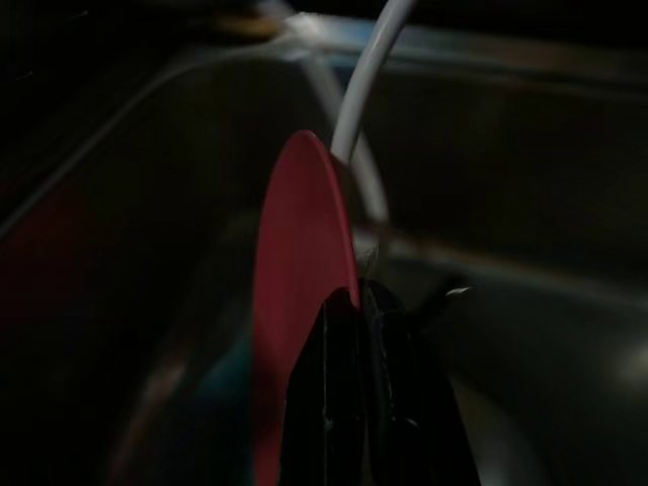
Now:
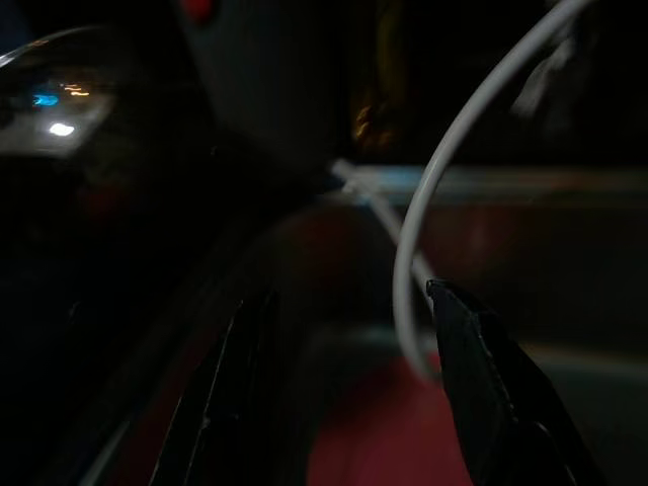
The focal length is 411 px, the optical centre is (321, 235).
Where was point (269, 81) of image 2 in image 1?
out of view
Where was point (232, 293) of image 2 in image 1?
[110, 153]
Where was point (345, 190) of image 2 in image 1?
[274, 40]
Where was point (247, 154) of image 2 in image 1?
out of view
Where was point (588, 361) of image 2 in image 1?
[512, 274]
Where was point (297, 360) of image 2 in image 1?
[202, 248]
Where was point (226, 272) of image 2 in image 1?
[101, 125]
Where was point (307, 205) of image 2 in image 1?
[223, 52]
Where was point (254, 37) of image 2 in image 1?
out of view
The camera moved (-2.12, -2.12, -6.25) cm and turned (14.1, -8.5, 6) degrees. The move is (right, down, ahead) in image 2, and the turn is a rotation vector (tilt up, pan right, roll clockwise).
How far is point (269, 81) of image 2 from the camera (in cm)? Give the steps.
Same point in image 1: out of view, so can't triangulate
Estimated depth ≈ 33.5 cm
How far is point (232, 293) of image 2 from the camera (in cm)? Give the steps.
Same point in image 1: (110, 153)
Lens distortion: small
Corrected for the turn = (110, 153) rotated by (-14.1, 8.5, -6) degrees = (182, 275)
Parallax in x = 182 - 232 = -50 px
Pixels from centre = 182 - 321 = -139 px
Depth = (focal length × move right - pixels from centre × move ahead) / parallax = (411 × (-2.12) - (-139) × (-6.25)) / (-50) = (-871.32 - 868.75) / (-50) = -1740.07 / (-50) = 34.8 cm
